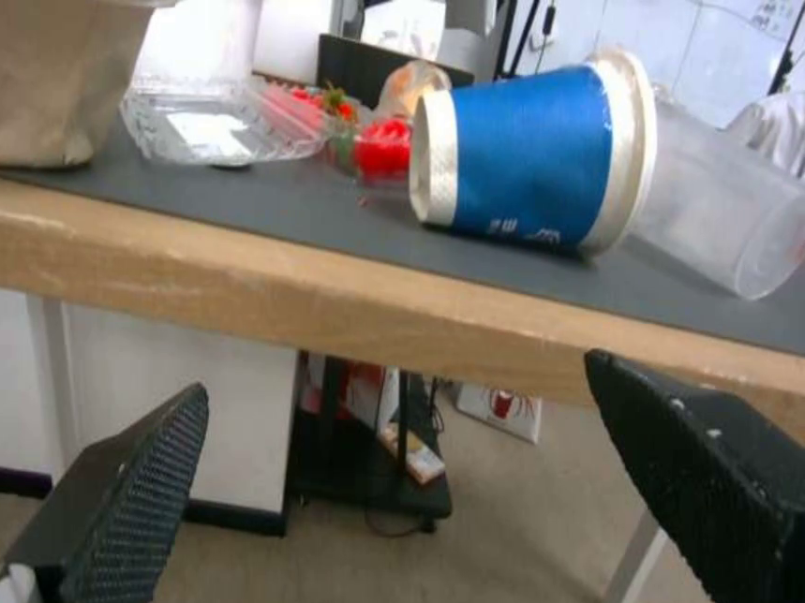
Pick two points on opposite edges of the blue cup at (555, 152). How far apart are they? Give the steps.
Real size ~ 12.4 cm
Opposite edges: (411, 152), (654, 152)
Size in the image = 654 - 411 = 243 px
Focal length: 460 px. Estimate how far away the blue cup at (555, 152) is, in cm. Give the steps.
Depth = focal length * real size / size in the image = 460 * 12.4 / 243 = 23.5 cm
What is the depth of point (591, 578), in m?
1.152
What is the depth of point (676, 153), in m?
0.298
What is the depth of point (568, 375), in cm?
17.7
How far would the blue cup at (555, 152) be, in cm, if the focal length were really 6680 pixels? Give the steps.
Depth = focal length * real size / size in the image = 6680 * 12.4 / 243 = 340.9 cm
